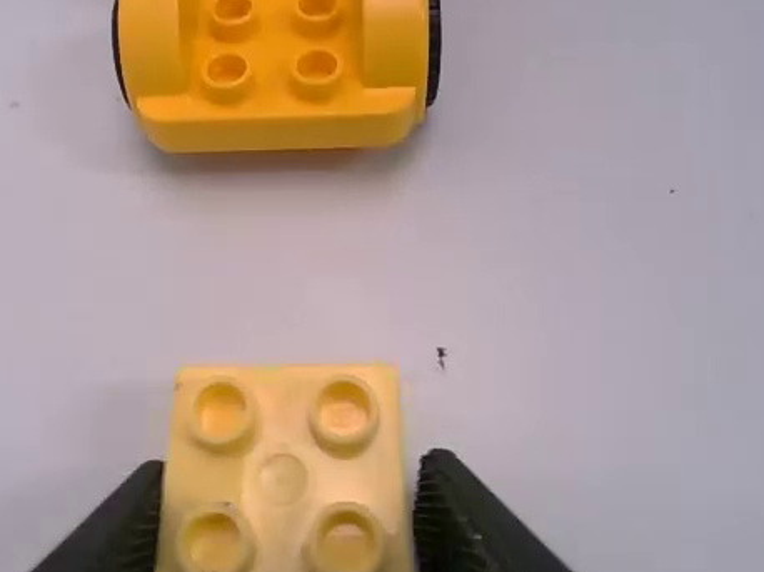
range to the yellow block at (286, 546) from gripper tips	1.5 cm
